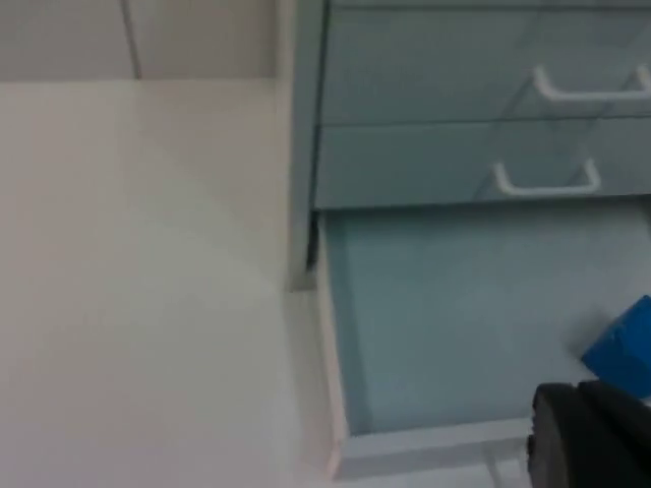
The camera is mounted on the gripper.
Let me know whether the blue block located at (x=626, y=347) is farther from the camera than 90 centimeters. No
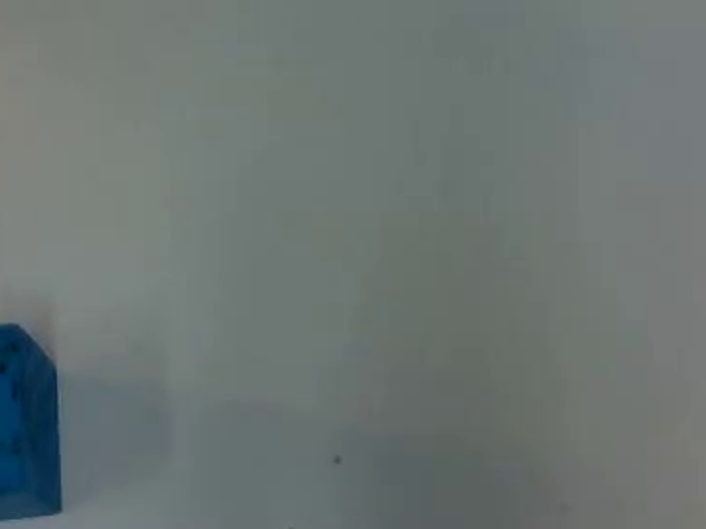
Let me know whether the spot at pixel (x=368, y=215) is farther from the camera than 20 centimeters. Yes
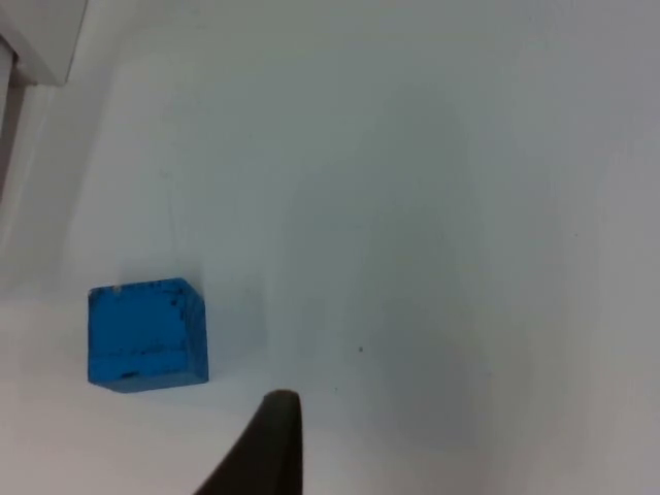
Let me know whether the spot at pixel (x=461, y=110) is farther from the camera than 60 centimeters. No
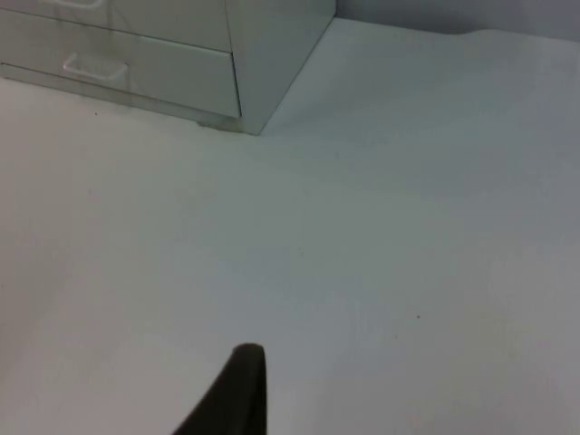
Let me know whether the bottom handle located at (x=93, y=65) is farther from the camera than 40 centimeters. Yes
